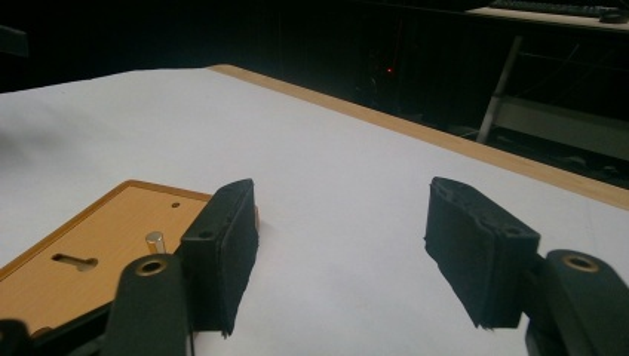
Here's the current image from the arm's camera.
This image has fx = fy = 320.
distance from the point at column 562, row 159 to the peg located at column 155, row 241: 2.066 m
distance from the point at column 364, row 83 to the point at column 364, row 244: 1.728 m
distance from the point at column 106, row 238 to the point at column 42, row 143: 0.196 m
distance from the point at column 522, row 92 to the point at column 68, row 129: 2.111 m
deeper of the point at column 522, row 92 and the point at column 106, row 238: The point at column 522, row 92
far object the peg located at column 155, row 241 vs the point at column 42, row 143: The point at column 42, row 143
